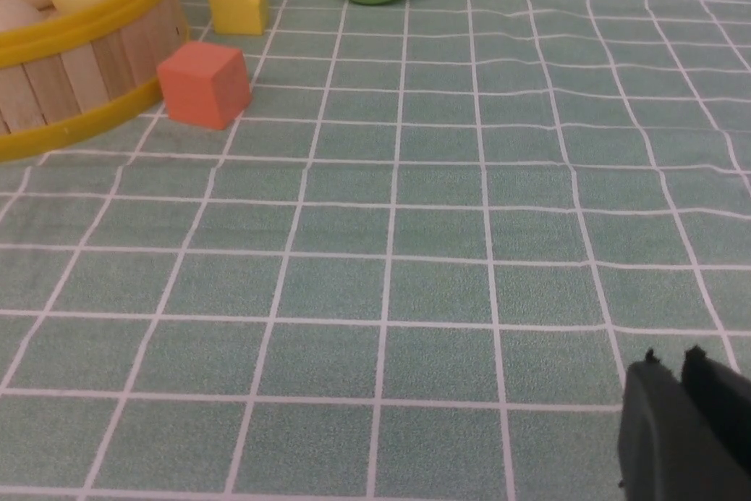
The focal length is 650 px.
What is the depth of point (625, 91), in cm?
42.0
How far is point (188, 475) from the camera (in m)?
0.245
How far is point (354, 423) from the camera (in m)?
0.257
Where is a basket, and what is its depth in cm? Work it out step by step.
Pixel: (43, 83)
Endpoints: (39, 24), (77, 142)
Apparent span = √((77 - 39)² + (142 - 24)²) = 124 px
Actual span ≈ 6.9 cm
Distance from the camera = focal length × actual span / apparent span = 650 × 6.9 / 124 = 36.2 cm
